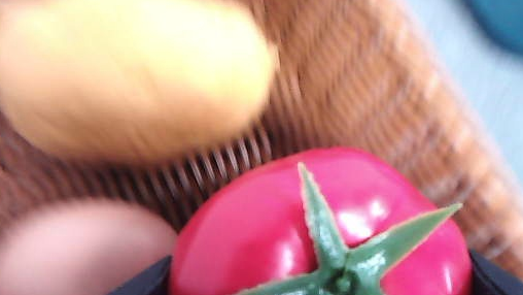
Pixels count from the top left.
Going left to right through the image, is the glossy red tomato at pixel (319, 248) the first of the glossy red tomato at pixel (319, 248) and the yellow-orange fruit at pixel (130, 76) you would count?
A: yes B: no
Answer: B
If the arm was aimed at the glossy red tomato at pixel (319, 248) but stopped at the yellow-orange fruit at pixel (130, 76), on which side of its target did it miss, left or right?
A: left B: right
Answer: A
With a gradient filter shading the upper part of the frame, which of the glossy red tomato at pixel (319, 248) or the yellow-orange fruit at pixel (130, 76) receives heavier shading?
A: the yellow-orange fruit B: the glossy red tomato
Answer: A
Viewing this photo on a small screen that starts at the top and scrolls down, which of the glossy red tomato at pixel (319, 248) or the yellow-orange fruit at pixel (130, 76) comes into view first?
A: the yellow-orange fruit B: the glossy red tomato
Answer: A
